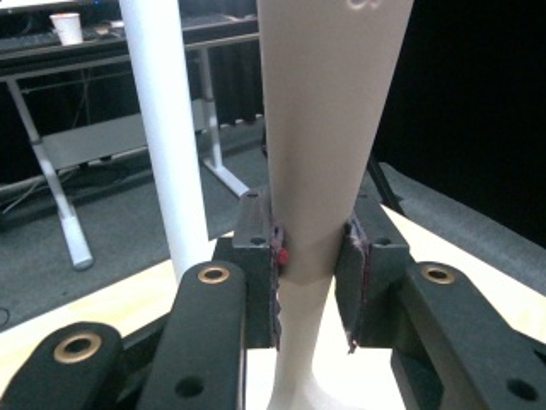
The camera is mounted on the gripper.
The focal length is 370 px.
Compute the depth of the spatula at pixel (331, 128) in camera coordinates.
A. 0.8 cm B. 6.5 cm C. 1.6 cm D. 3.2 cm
B
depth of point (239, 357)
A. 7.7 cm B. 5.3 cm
B
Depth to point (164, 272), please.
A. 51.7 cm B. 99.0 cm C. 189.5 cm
A
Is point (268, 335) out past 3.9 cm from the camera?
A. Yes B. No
A
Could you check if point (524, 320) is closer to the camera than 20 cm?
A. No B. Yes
A
